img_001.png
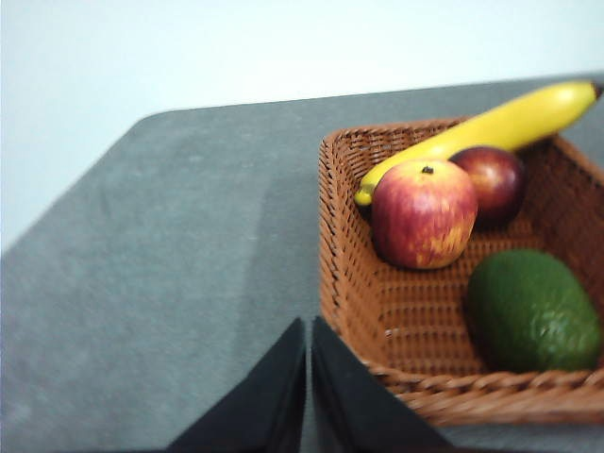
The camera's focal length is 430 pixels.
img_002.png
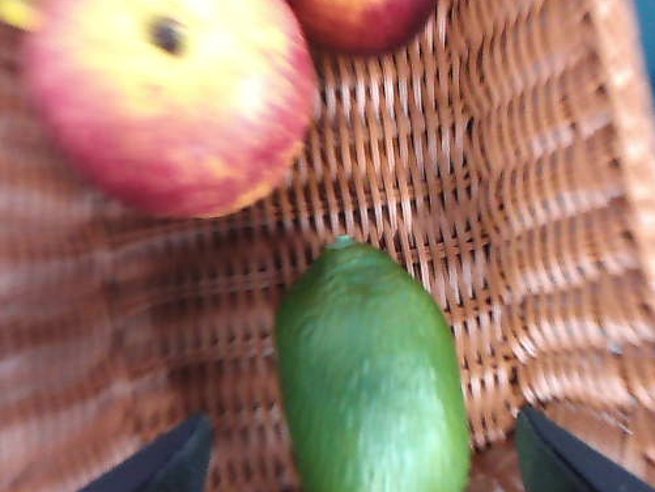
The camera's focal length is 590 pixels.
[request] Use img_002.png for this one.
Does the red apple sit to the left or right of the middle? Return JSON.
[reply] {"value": "left"}
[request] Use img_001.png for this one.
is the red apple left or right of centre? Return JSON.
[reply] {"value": "right"}
